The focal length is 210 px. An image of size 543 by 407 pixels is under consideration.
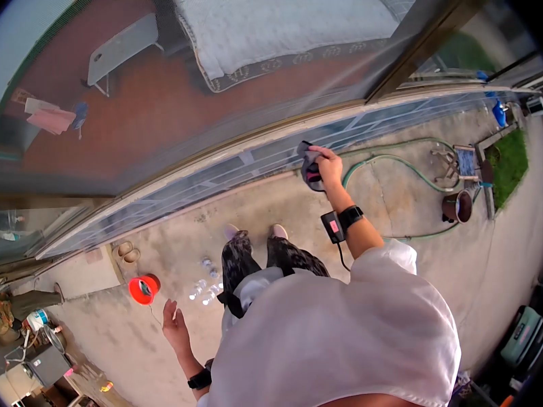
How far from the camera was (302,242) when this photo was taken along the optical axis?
1362 mm

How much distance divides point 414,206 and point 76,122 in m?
2.841

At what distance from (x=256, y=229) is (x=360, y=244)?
37.97 inches

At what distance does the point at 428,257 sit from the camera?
127.4 cm

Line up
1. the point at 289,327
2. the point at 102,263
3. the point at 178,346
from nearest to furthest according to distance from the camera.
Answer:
the point at 289,327 → the point at 178,346 → the point at 102,263

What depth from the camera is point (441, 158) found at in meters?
1.310

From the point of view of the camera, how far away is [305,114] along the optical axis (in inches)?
20.95

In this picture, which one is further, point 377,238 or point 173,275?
point 173,275

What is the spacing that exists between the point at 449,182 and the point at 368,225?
5.194 ft

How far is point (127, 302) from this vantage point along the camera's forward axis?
1.302 metres

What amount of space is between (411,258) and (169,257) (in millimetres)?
1430

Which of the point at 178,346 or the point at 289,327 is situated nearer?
the point at 289,327

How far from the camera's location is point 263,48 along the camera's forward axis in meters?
0.826

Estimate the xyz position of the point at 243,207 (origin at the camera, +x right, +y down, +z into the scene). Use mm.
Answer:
(-176, 26, 1322)

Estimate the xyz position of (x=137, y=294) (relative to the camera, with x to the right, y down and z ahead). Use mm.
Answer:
(-1000, 691, 1223)

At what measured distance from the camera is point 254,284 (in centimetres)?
44.0

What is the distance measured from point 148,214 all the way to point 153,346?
1289 millimetres

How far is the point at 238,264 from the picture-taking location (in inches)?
28.02

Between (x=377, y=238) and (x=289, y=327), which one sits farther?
(x=377, y=238)

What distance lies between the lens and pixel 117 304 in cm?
129.0

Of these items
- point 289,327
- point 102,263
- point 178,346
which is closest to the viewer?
point 289,327

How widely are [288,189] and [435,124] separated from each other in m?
1.473

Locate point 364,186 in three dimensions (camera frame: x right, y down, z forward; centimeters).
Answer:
(62.2, -11.3, 129.0)
